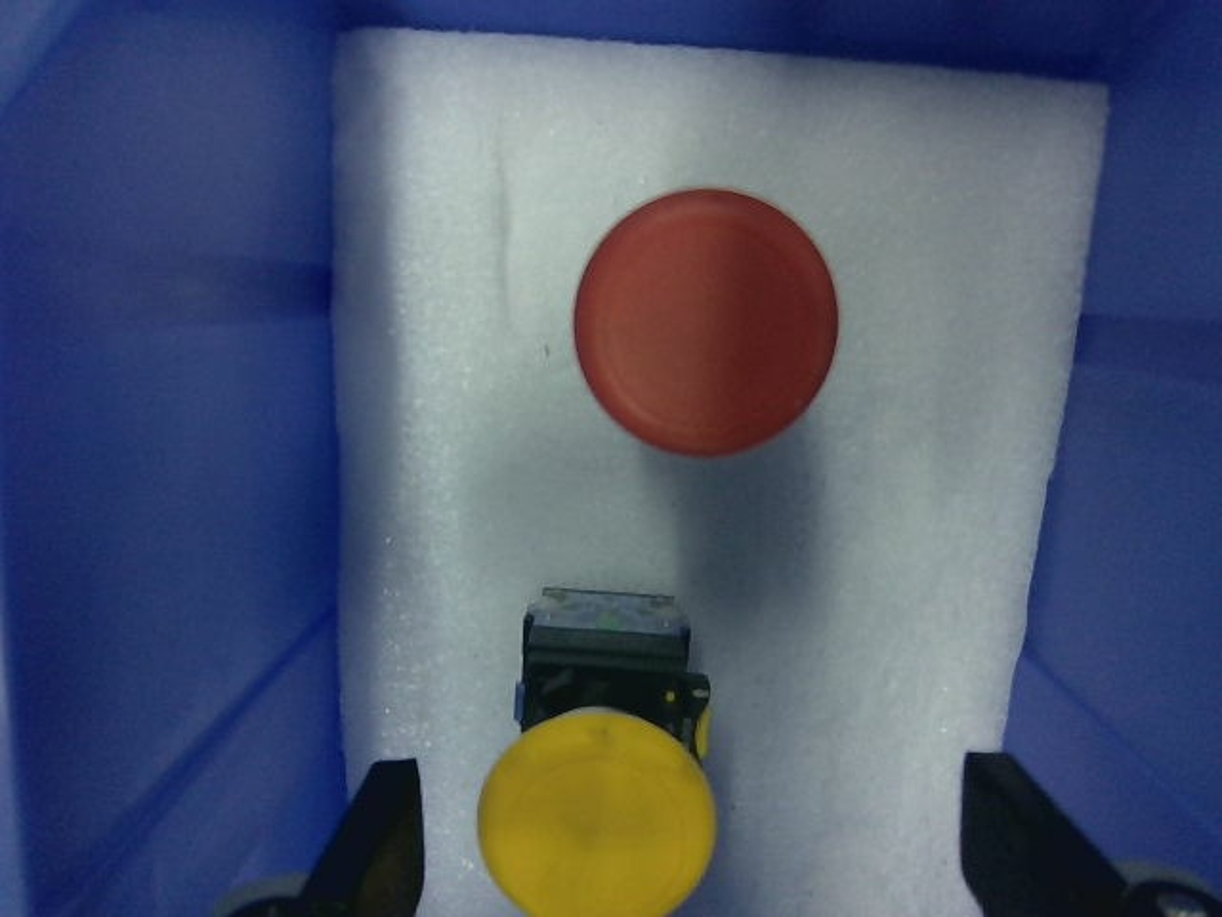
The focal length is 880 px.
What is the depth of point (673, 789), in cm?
14.3
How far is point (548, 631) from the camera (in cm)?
18.7
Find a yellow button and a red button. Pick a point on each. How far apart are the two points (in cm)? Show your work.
Yellow button: at (596, 803), depth ≈ 14.3 cm
Red button: at (707, 295), depth ≈ 12.4 cm
Offset across the image ≈ 8.0 cm
Depth offset = 14.3 - 12.4 = 1.9 cm
Distance = √(offset across the image² + depth offset²) = √(8.0² + 1.9²) = 8.2 cm
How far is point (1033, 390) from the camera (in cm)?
19.4
